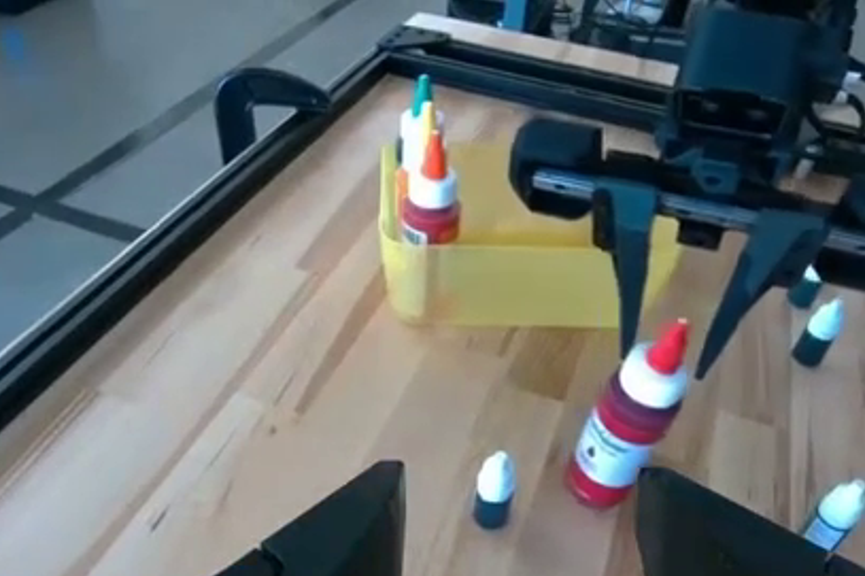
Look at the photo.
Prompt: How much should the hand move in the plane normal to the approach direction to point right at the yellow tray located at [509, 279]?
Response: Right by 1.2 centimetres / down by 3.0 centimetres.

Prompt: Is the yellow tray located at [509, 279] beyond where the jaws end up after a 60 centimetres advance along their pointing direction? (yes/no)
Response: No.

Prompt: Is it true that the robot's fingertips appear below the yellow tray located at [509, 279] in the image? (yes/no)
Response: Yes.

